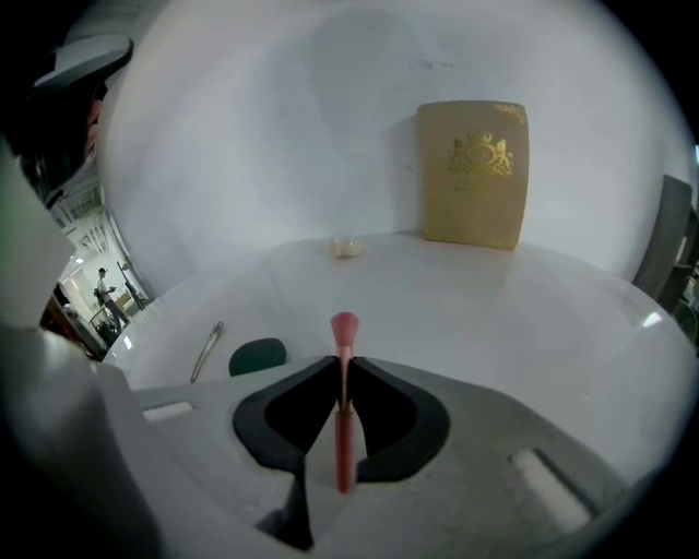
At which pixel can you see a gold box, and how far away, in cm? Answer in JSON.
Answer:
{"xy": [472, 175], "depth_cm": 18.4}

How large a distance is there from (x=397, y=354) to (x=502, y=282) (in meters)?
0.17

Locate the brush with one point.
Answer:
(344, 326)

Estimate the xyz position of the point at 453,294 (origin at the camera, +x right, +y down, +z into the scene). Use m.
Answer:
(0.117, 0.019, 0.167)

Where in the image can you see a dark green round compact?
(258,356)

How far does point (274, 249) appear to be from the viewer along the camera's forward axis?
15.92 inches

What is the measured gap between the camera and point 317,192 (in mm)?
320

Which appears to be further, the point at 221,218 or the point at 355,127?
the point at 221,218

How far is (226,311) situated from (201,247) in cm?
53.7

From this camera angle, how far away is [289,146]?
27.3 cm

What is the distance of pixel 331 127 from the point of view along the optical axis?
23.8cm

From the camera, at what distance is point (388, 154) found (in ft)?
0.81

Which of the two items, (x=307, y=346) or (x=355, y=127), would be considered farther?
(x=355, y=127)

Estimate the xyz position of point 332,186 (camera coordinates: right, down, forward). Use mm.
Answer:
(-32, -182, 305)

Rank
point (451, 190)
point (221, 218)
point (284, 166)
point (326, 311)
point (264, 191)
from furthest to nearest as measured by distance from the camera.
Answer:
1. point (221, 218)
2. point (264, 191)
3. point (284, 166)
4. point (451, 190)
5. point (326, 311)

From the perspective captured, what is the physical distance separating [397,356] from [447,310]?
0.07m

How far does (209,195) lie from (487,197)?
26.36 inches

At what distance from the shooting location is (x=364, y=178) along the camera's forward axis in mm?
283

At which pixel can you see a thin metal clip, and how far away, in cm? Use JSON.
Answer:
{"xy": [205, 349], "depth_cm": 15.6}

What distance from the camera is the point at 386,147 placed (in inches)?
9.50

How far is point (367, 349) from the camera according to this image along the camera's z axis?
0.447 ft
